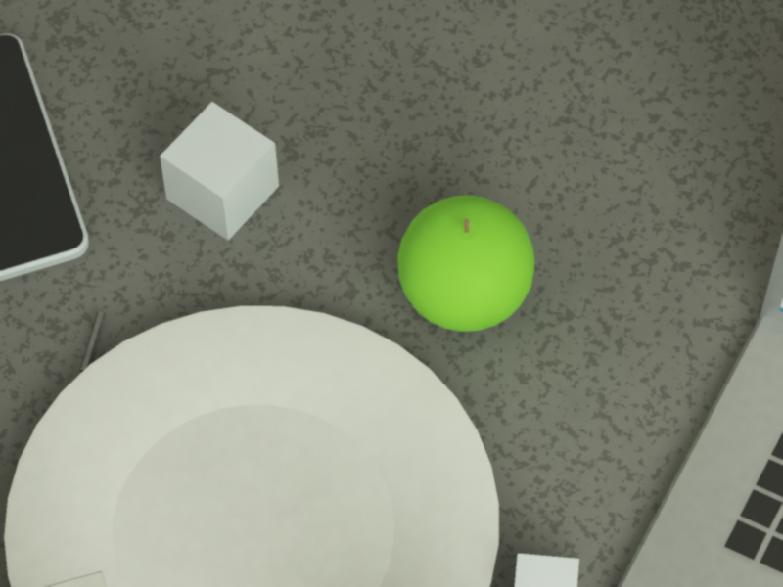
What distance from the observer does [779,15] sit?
1.631 metres

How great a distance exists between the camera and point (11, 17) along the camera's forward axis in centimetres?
163.8

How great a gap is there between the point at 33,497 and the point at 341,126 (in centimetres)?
27.4

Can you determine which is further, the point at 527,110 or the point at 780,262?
the point at 527,110

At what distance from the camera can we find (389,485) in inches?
58.51

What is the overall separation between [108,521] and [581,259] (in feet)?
0.941

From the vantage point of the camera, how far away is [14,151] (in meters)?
1.584

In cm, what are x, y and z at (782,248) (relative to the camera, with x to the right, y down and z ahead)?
(19.7, -2.3, 148.2)

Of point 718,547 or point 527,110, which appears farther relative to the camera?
point 527,110

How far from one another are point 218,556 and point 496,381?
17.2cm

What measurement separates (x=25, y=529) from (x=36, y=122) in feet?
0.804

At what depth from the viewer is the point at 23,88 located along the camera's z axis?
1.604 metres

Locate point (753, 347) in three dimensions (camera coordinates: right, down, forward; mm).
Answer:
(186, 28, 1514)

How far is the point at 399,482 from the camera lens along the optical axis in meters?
1.485

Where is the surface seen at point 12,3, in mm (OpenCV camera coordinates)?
(-211, -162, 1643)

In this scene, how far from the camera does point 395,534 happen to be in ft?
4.832

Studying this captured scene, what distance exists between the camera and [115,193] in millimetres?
1580

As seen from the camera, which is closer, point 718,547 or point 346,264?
point 718,547

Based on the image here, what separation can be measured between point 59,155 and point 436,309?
23.4 cm

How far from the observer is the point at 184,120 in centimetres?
160.2

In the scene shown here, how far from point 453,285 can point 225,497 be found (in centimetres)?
15.7
